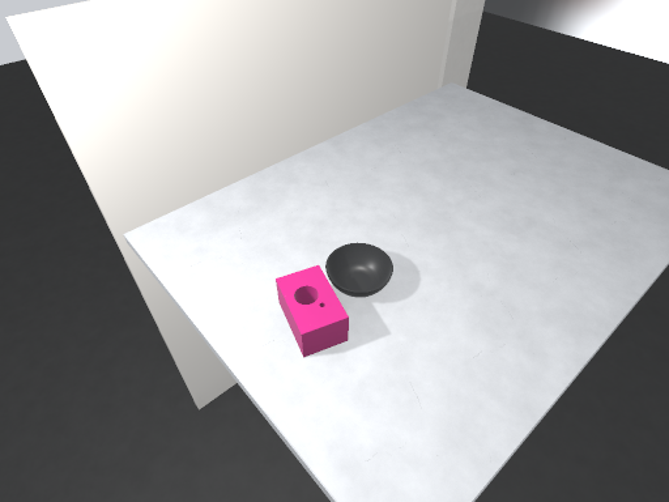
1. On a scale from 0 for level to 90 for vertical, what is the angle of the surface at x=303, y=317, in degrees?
1°
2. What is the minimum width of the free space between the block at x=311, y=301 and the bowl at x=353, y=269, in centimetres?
1 centimeter
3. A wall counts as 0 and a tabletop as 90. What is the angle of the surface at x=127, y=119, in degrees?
0°
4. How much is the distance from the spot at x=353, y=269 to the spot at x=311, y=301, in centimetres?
13 centimeters
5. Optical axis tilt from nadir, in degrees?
45°
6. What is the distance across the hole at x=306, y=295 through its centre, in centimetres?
4 centimeters
